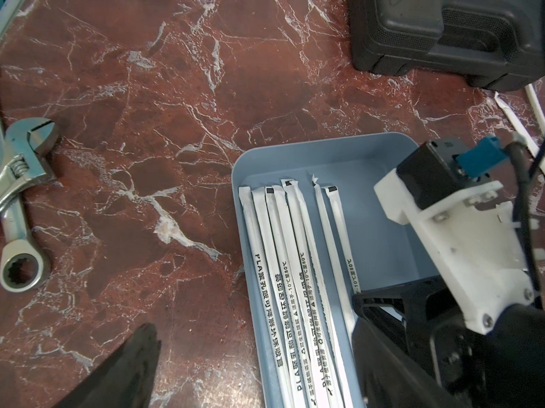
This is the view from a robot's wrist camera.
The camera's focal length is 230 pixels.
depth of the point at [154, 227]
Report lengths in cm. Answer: 20.9cm
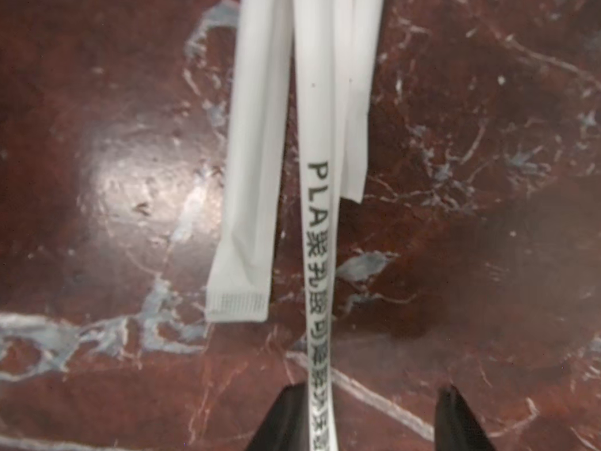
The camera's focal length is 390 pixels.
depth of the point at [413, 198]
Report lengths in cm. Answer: 9.5cm
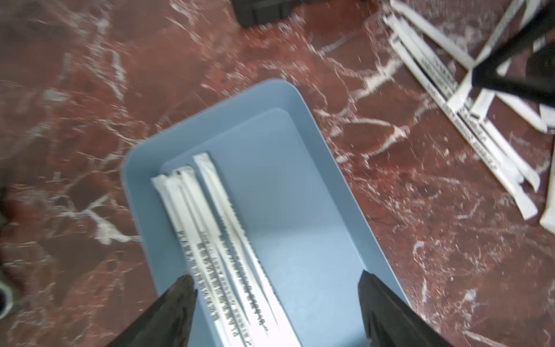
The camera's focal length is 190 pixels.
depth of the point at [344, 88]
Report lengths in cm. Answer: 23.4cm
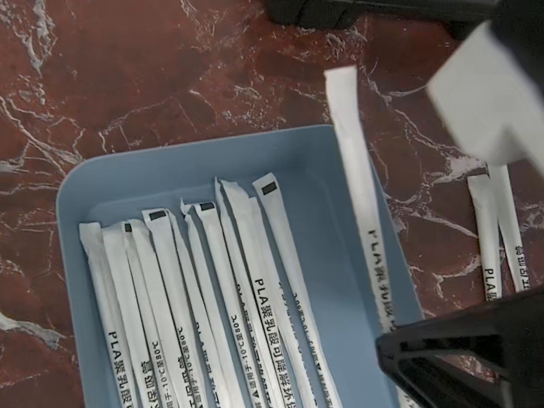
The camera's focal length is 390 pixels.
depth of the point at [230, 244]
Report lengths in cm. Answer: 24.4cm
